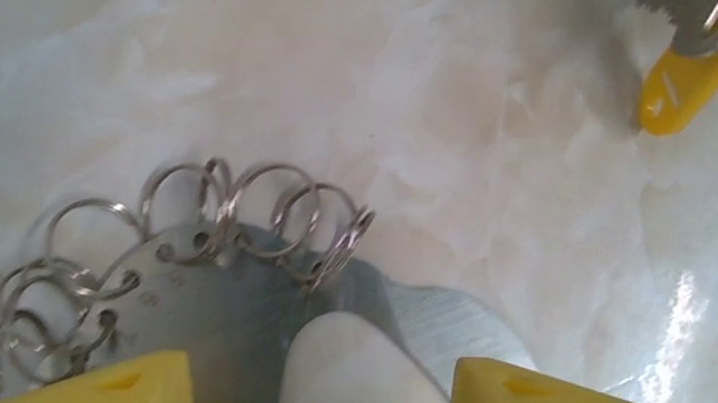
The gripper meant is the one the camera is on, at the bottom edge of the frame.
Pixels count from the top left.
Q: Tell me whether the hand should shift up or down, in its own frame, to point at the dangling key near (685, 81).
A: Move the gripper up.
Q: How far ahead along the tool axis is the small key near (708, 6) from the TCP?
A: Roughly 0.064 metres ahead of the tips.
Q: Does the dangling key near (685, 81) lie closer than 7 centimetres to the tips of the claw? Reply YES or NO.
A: NO.
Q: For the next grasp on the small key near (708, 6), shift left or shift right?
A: Right, no doubt.
